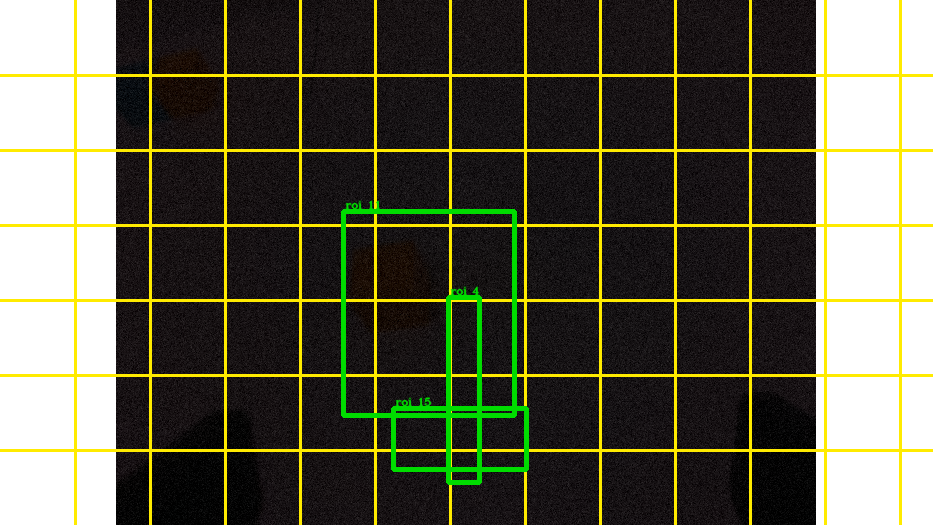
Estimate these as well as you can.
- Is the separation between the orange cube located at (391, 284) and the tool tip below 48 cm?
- yep
